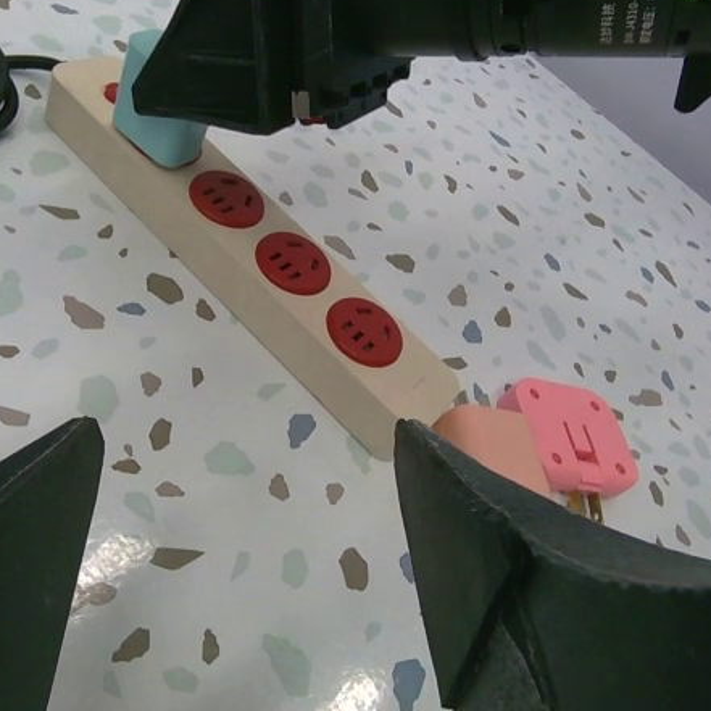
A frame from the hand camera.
Straight-line range from the fingertips to the beige power strip @ (411, 387): 13.8 centimeters.
With respect to the gripper tips, the lateral displacement of the teal plug @ (171, 142) is 3.9 centimeters left.
The gripper's remaining advance to be level with the teal plug @ (171, 142) is 16.7 centimeters.
